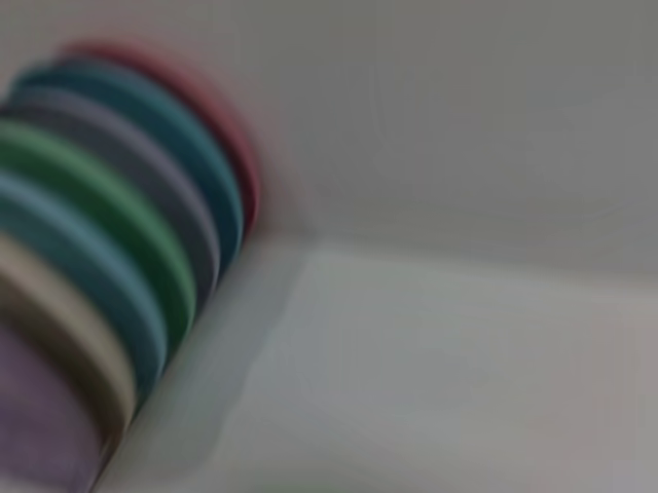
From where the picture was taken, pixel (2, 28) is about 0.407 meters away.
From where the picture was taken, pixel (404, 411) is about 0.398 meters away.
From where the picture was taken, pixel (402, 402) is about 0.403 meters away.
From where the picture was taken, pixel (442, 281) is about 0.464 meters away.
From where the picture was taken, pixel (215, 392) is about 0.429 meters away.
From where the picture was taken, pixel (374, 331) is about 0.447 meters away.
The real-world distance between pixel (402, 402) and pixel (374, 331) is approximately 0.061 meters.
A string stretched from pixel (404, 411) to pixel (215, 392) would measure 0.130 meters.
